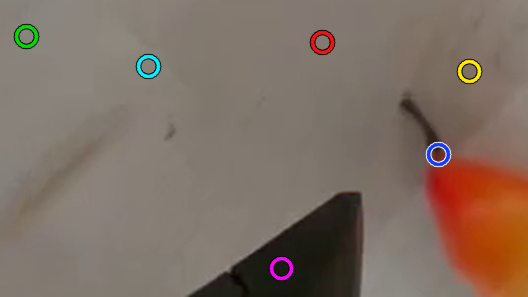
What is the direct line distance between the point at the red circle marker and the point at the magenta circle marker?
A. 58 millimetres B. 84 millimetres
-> B.
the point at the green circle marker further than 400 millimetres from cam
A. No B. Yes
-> A.
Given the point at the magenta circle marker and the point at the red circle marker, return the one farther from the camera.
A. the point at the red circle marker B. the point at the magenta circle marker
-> A.
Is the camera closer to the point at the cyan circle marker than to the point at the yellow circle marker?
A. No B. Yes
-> A.
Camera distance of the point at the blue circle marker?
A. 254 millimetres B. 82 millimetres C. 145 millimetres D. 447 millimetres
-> C.
